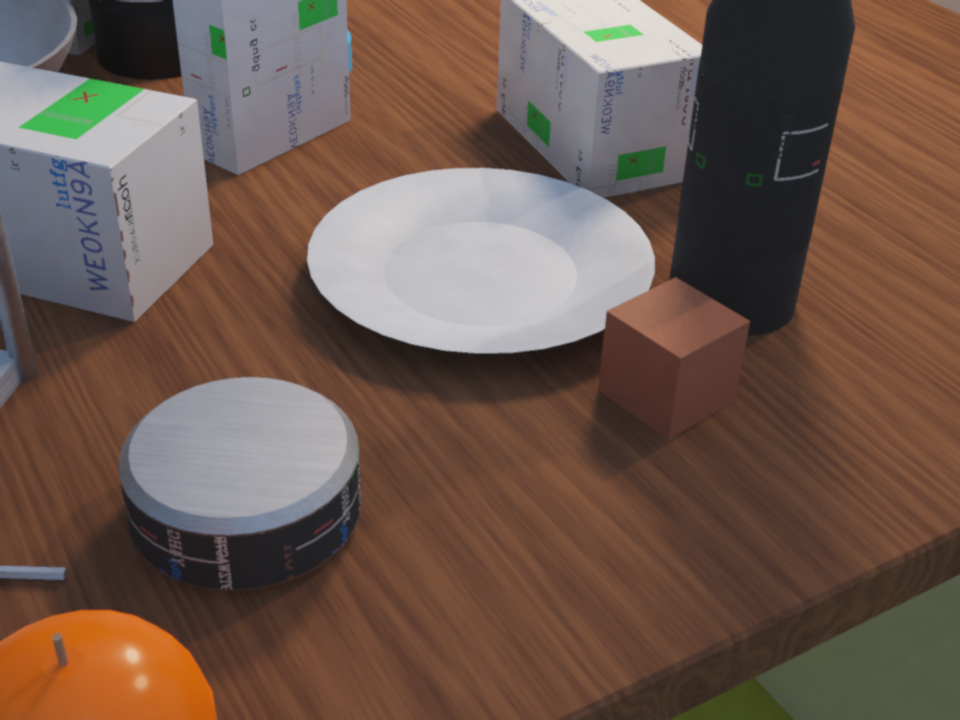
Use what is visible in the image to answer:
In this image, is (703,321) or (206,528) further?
(703,321)

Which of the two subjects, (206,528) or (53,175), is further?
(53,175)

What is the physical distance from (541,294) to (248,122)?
7.71 inches

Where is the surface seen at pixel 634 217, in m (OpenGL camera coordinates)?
(0.080, 0.074, -0.662)

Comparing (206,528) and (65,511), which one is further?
(65,511)

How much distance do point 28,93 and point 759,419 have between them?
357mm

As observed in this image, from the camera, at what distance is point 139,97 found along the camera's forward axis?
1.904 ft

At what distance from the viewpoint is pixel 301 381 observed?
1.782ft

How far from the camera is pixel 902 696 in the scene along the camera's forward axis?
3.855 ft

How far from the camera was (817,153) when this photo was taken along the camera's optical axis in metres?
0.532

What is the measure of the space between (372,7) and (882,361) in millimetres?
473

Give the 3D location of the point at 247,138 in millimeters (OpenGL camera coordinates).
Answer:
(-124, 118, -679)

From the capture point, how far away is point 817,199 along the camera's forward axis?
1.818 ft

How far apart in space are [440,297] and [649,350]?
0.122 metres

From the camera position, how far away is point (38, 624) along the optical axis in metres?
0.351

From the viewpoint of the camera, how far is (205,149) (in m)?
0.693

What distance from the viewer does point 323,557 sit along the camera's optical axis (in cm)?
45.1
